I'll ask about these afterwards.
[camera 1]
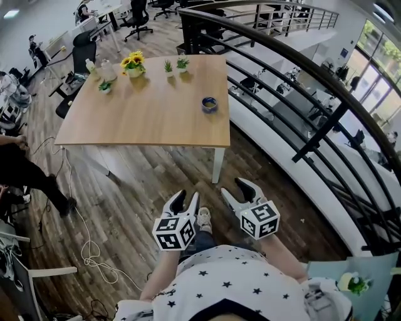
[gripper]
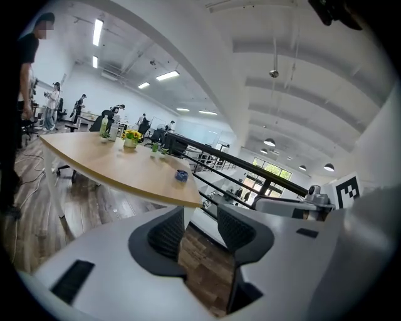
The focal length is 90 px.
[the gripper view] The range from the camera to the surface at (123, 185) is 322 millimeters.
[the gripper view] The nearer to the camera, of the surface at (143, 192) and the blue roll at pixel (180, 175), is the surface at (143, 192).
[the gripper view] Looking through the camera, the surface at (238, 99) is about 2867 millimeters away.
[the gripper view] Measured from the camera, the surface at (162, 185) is 435 millimeters away.
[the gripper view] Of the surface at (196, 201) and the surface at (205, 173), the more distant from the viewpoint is the surface at (205, 173).
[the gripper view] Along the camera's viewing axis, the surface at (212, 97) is 2027 millimeters out.
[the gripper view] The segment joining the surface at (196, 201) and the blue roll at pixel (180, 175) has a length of 196 millimeters.
